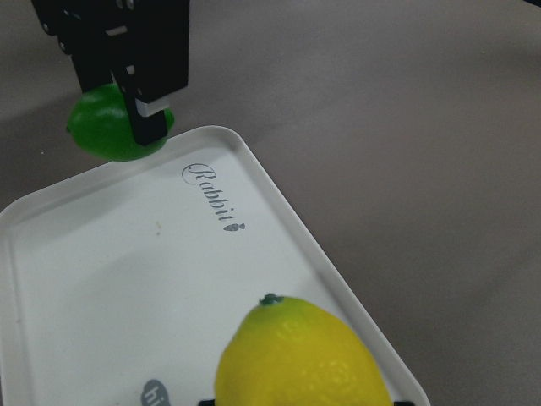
How far away does point x=178, y=324 sit from the point where this was shot? Tell me briefly. Answer: About 26.6 cm.
Nearer to camera: point x=167, y=332, or point x=150, y=51? Tell me briefly. Answer: Should be point x=150, y=51.
Can you tell how far point x=200, y=353 is from the camera? Answer in a sentence. Answer: It's 25.3 cm away.
How far apart, point to point, are point x=150, y=51 and point x=200, y=353? Tell me briefly. Answer: Looks like 18.5 cm.
